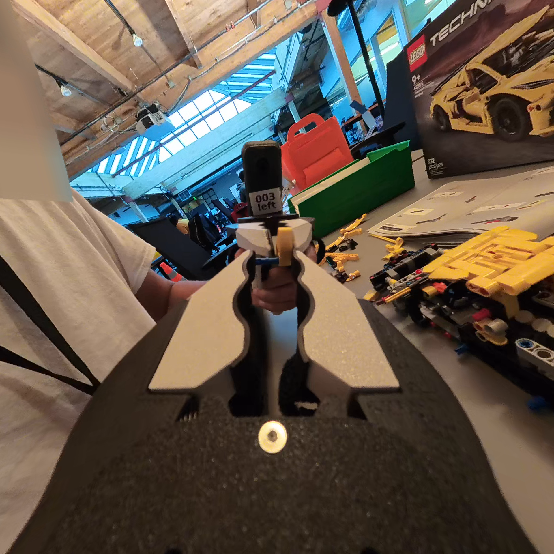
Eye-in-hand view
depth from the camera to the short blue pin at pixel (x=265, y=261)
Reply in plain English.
In this image, the depth of the short blue pin at pixel (x=265, y=261) is roughly 14.8 cm.
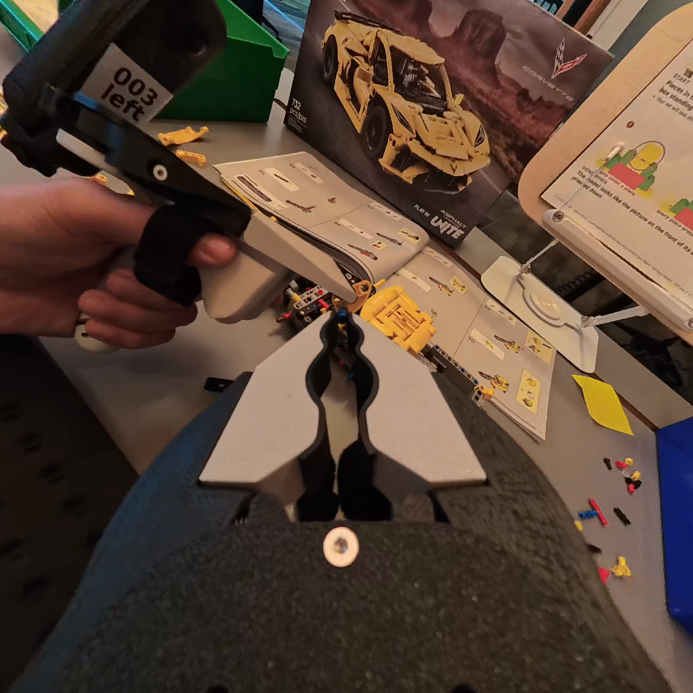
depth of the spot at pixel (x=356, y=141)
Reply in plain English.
In this image, the depth of the spot at pixel (x=356, y=141) is roughly 48.3 cm.
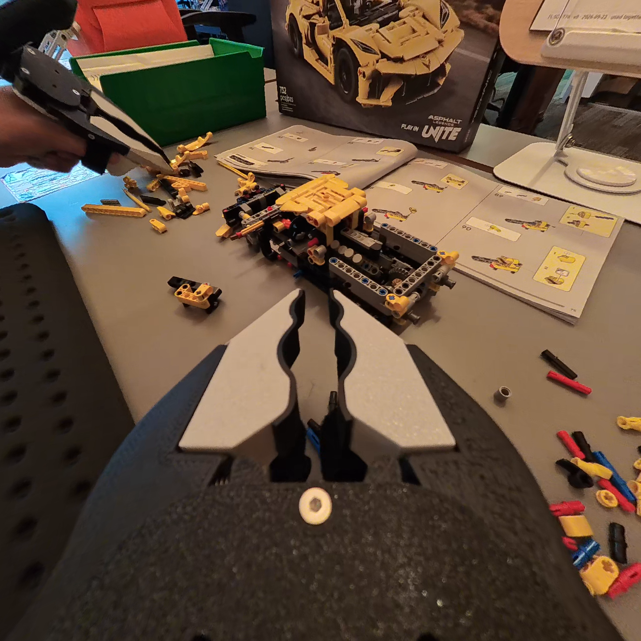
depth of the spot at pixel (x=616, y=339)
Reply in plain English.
In this image, the depth of the spot at pixel (x=616, y=339) is roughly 20.6 cm.
